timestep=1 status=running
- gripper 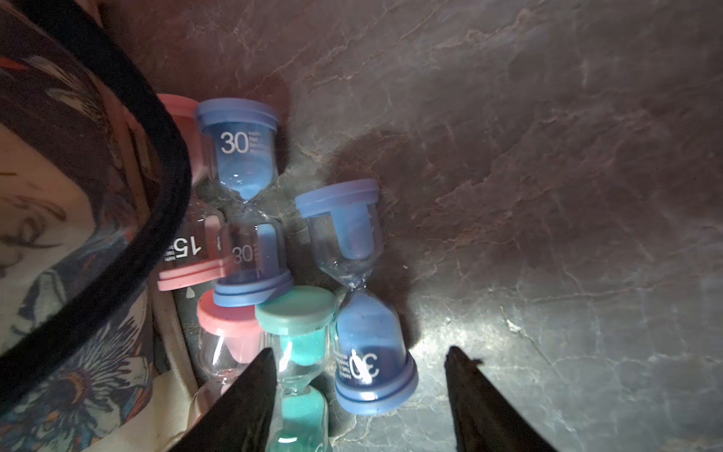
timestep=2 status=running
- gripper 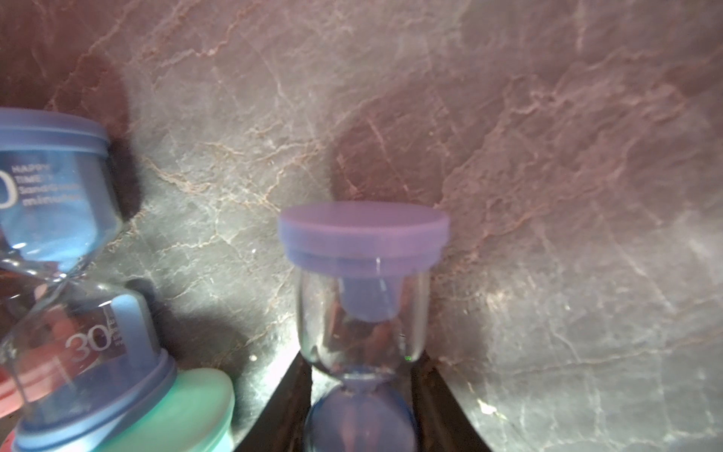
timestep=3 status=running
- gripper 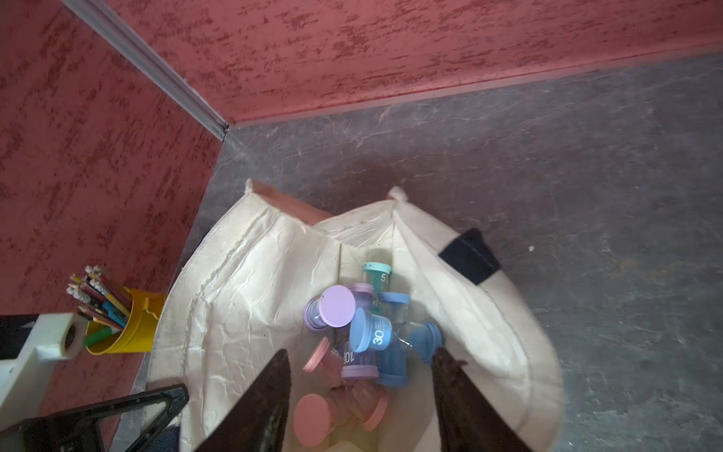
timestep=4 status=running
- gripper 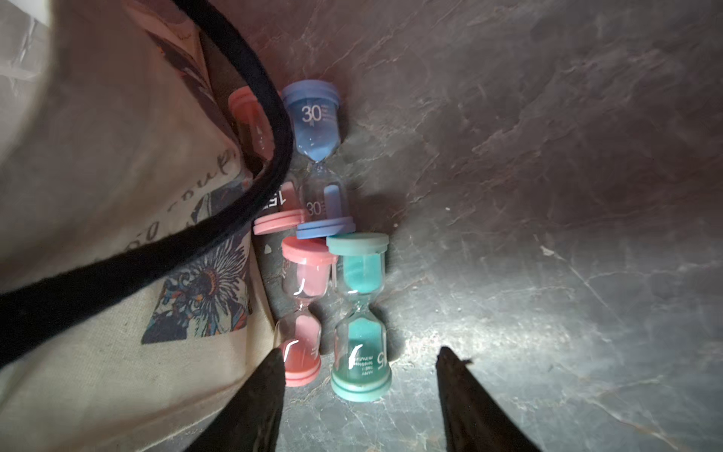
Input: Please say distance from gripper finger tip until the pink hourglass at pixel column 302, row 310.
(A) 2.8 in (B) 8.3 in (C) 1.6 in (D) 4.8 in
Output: D
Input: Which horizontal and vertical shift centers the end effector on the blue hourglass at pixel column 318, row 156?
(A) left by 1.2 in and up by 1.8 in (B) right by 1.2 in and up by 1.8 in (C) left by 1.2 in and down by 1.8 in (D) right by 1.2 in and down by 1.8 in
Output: A
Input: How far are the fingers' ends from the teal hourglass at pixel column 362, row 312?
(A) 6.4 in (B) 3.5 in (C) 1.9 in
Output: B
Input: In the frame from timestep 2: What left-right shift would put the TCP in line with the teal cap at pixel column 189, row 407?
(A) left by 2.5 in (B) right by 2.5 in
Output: A
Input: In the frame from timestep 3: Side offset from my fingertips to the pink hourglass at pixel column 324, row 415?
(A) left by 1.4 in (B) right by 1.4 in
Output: A
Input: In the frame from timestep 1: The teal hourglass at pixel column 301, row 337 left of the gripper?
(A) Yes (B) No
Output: A
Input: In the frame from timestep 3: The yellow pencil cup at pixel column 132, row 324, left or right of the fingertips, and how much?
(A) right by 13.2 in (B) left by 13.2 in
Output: B
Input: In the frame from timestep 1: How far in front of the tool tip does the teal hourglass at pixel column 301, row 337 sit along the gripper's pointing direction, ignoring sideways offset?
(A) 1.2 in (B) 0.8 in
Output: A
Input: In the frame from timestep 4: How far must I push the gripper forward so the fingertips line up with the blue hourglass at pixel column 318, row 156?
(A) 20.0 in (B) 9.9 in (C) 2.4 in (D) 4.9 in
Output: D
